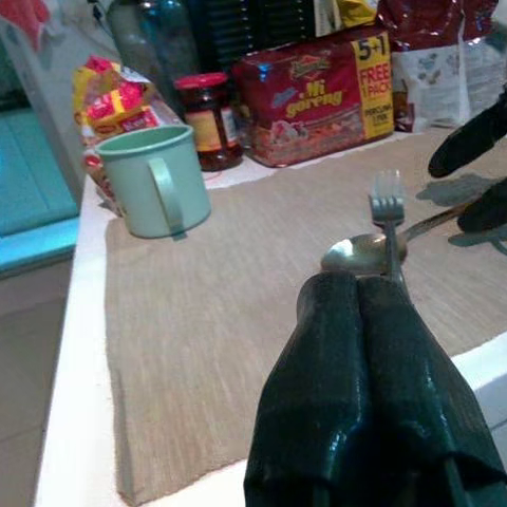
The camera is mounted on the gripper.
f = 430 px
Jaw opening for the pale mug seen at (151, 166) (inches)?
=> 2.9
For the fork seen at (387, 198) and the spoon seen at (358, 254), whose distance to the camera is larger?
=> fork
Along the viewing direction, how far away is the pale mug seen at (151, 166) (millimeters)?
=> 332
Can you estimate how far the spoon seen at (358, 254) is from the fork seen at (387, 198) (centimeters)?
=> 8.2
